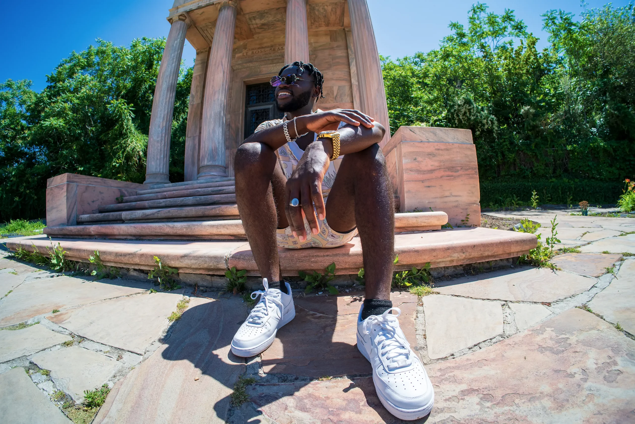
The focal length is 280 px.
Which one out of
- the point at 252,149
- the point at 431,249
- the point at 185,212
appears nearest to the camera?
the point at 252,149

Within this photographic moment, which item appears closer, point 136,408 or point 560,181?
point 136,408

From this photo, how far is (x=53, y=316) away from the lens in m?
1.58

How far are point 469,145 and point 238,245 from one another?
2732 millimetres

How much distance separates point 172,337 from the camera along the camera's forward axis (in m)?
1.28

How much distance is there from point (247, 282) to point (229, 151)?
7.70m

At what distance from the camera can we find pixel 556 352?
1.00m

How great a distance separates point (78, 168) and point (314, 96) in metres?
14.9

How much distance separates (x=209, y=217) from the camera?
378cm

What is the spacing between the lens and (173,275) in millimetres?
2029

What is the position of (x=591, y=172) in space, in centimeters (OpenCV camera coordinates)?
(1333, -192, 1340)

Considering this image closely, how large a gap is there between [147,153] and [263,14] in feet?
17.5

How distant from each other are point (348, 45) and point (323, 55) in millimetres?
809

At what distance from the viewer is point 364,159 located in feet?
4.11

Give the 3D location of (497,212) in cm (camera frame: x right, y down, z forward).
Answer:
(627, 3, 960)

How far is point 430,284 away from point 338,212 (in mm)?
822

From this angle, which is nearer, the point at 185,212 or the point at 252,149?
the point at 252,149

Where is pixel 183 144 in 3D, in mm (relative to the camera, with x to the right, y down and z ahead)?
(-6074, -3057, 12523)

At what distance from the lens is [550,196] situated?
12.8 m

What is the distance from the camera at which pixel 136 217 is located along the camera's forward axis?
169 inches

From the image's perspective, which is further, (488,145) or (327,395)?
(488,145)

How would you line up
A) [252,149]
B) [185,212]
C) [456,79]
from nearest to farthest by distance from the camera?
[252,149], [185,212], [456,79]

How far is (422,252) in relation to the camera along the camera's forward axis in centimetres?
178
